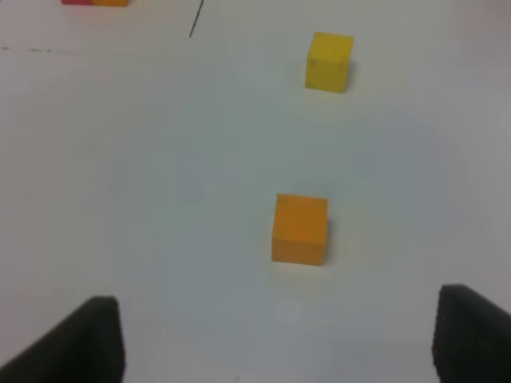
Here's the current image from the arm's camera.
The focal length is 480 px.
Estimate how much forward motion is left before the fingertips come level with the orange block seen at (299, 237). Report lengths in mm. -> 212
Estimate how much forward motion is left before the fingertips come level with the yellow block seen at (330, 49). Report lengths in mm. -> 391
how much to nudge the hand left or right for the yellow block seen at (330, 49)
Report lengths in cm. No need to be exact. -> right by 8
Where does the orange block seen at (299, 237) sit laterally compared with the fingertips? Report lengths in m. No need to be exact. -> right by 0.03
